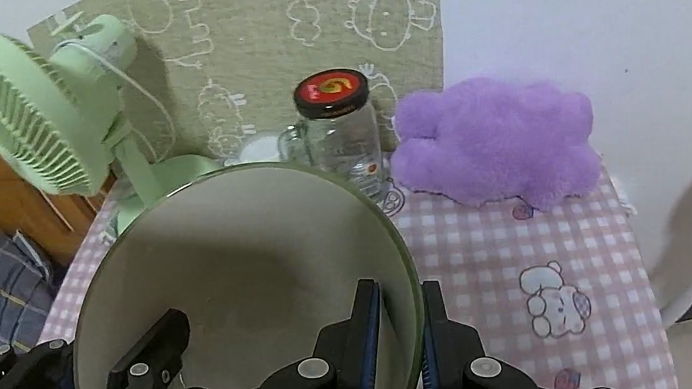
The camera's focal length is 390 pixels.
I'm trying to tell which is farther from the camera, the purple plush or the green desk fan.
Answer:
purple plush
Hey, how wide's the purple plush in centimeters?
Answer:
12.5
